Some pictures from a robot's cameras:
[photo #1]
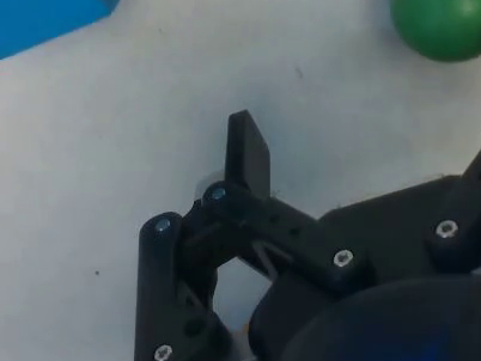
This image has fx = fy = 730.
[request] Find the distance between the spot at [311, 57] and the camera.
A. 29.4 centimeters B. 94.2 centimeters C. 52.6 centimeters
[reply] A
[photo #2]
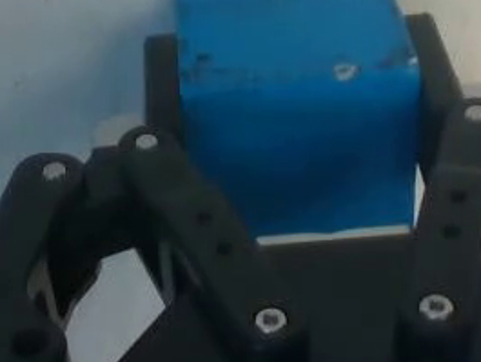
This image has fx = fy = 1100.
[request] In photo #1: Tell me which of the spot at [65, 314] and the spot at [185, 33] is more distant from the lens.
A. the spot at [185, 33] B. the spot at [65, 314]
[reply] B
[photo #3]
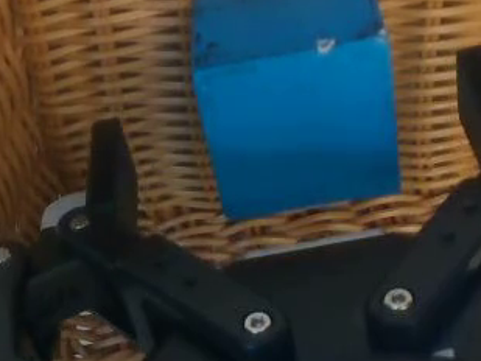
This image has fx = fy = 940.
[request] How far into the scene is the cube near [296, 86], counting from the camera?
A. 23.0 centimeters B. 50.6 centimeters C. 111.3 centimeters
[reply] A
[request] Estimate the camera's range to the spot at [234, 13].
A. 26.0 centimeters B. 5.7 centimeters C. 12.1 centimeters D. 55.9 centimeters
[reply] A
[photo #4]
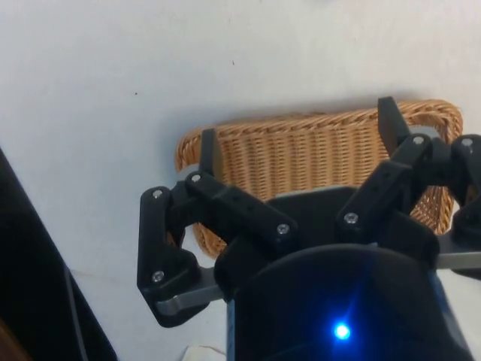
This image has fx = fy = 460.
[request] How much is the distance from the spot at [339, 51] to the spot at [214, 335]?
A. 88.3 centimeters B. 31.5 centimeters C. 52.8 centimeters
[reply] C
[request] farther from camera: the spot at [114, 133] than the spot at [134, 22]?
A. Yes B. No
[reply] A
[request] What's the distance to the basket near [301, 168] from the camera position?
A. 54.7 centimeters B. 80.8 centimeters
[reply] A
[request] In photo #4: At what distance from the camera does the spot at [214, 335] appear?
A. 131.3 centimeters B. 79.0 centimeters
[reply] B
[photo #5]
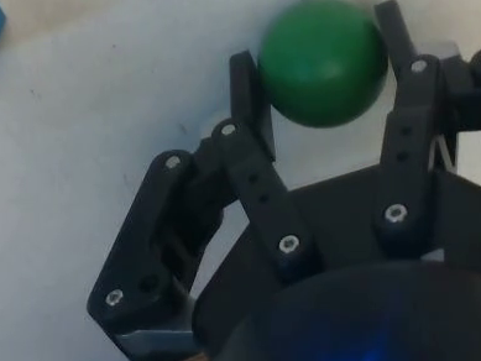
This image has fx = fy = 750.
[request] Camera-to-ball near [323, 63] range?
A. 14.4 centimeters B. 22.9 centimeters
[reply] B
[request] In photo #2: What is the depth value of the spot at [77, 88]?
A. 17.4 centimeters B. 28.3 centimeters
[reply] B
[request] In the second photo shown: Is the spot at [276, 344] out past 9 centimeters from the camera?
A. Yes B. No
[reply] A
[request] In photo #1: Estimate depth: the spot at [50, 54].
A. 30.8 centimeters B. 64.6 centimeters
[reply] A
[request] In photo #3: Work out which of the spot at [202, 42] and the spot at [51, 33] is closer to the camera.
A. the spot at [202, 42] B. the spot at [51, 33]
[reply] A
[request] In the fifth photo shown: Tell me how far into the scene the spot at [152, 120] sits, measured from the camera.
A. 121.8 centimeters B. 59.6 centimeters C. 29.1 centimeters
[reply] C
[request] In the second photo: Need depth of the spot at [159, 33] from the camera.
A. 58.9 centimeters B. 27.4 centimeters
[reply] B
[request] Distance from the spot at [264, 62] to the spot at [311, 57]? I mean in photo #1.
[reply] 1.9 centimeters
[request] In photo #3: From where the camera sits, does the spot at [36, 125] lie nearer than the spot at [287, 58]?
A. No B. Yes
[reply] A
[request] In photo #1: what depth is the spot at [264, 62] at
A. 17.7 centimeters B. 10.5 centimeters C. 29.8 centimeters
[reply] C
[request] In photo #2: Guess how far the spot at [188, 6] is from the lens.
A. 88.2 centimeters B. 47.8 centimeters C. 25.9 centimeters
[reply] C
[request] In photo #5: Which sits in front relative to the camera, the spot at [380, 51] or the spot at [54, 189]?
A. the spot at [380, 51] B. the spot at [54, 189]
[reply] A
